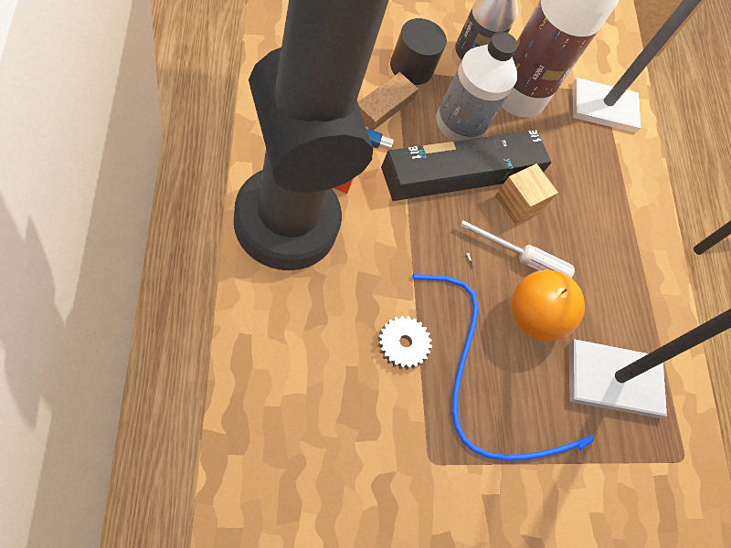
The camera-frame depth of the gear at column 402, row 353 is 746 millimetres.
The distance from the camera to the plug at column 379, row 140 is 851 millimetres.
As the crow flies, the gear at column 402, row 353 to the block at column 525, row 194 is 241 millimetres.
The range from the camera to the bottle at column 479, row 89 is 801 millimetres.
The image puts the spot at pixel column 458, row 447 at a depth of 727 millimetres.
